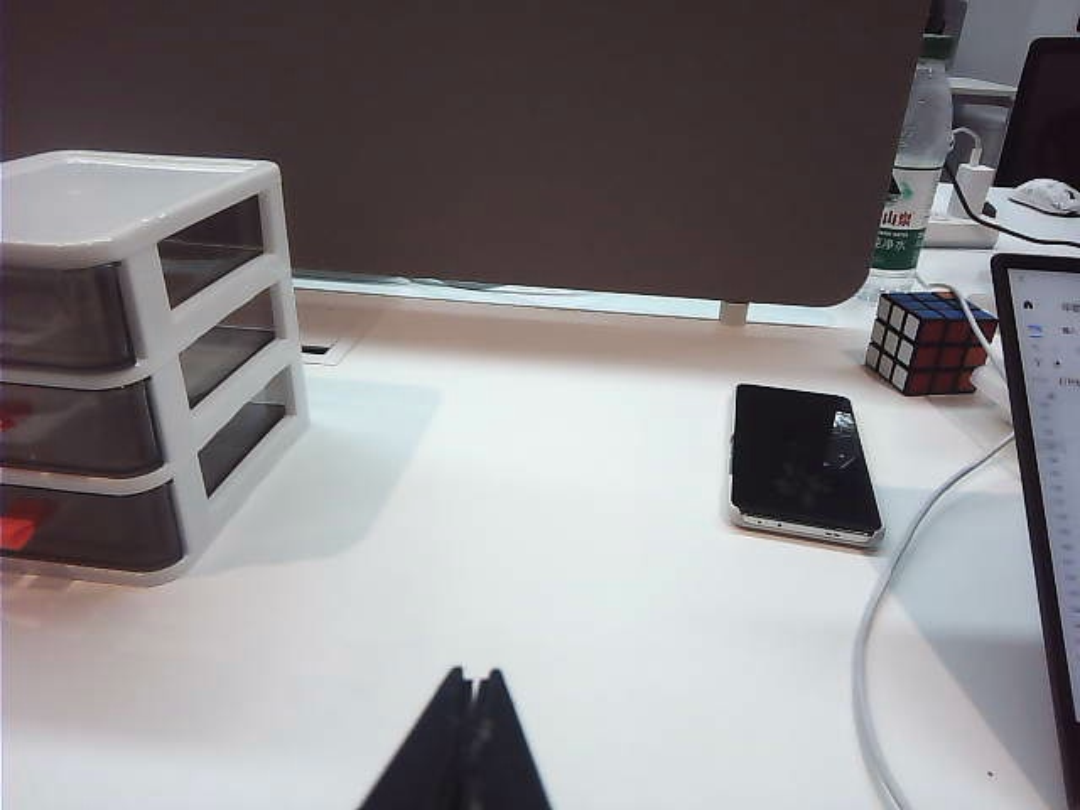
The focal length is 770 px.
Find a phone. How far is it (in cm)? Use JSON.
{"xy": [802, 461], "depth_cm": 45.0}
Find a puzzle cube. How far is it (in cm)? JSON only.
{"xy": [927, 338], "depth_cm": 53.5}
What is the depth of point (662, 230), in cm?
61.8
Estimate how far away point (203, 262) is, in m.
0.37
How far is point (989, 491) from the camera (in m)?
0.45
